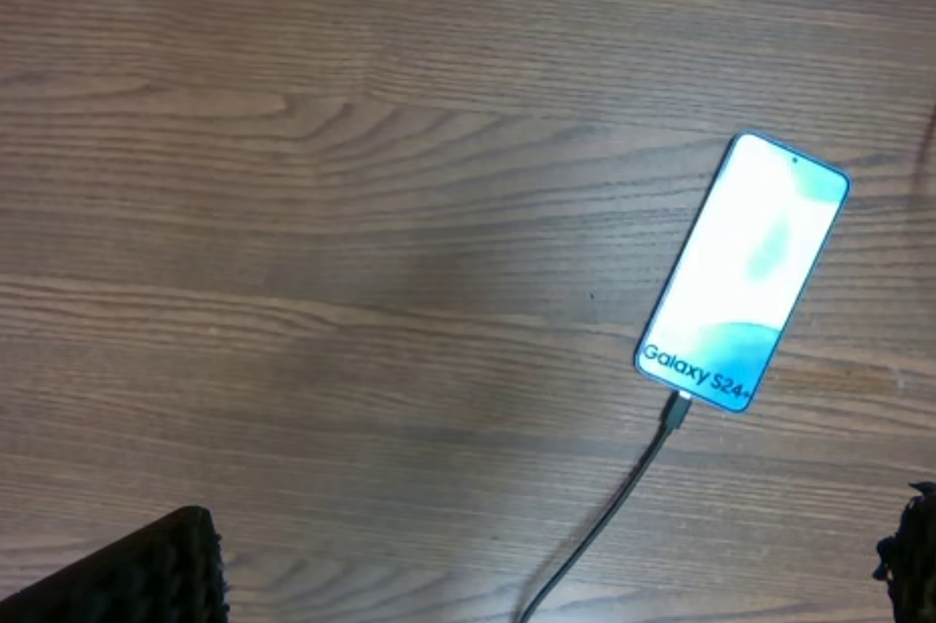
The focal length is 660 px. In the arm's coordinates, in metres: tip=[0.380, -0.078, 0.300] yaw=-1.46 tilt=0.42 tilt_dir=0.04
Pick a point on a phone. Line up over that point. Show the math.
Phone: at (771, 208)
Where the gripper would land: (521, 350)
Gap right in the image: about 0.148 m
Gap up in the image: about 0.086 m
Image right, in the arm's axes = (cos(yaw), sin(yaw)) = (cos(-1.46), sin(-1.46)) = (0.111, -0.994)
Image up, in the arm's axes = (-sin(yaw), cos(yaw)) = (0.994, 0.111)
Move = gap right * image right + gap up * image up = 0.148 * (0.111, -0.994) + 0.086 * (0.994, 0.111) = (0.102, -0.138) m
Target = tip + move = (0.380, -0.078) + (0.102, -0.138) = (0.482, -0.216) m
Distance to move = sqrt(0.102^2 + (-0.138)^2) = 0.172 m
Already lined up (within 0.02 m)? 0.172 >= 0.02, so no
